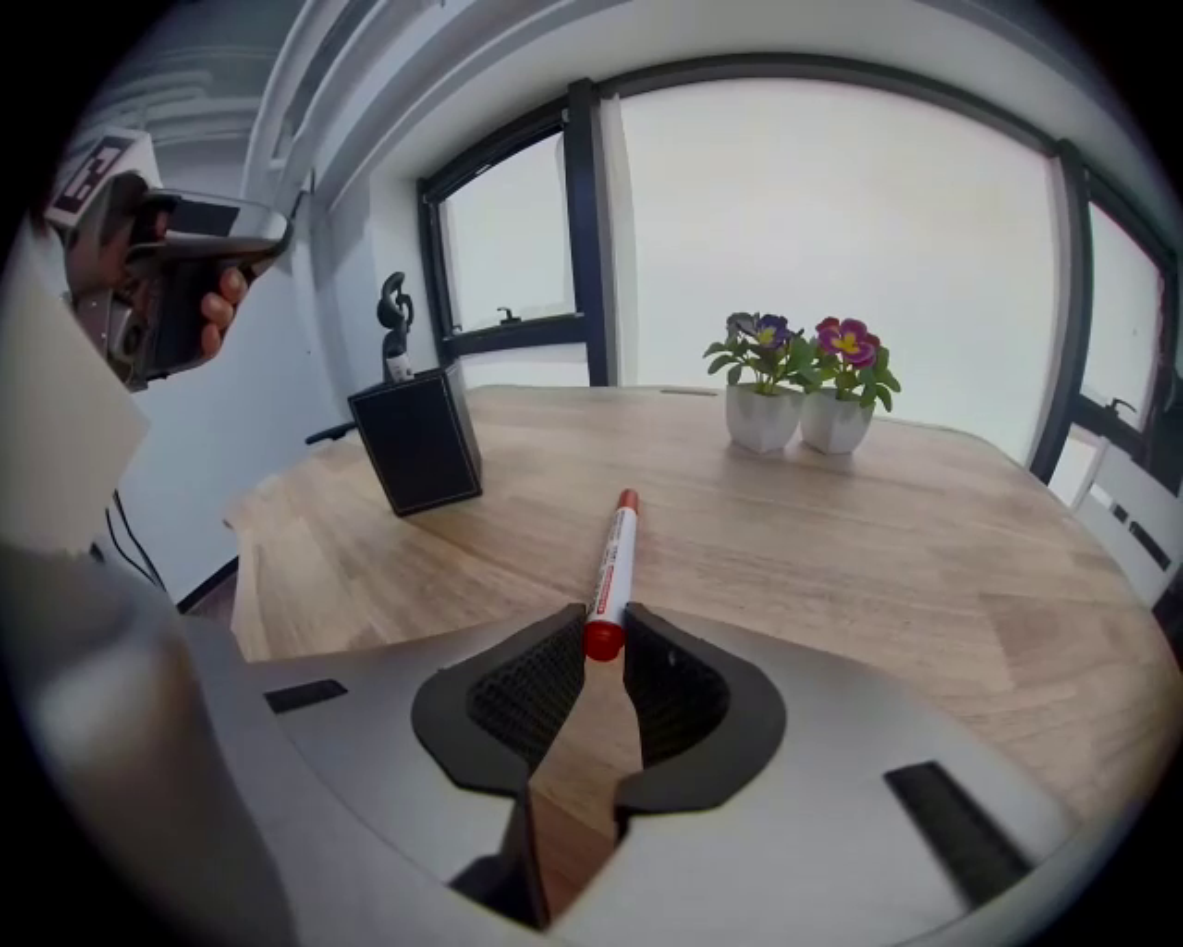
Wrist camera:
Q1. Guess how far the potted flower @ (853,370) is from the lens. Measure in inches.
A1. approx. 8.5 in

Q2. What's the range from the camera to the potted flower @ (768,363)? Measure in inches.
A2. approx. 9.0 in

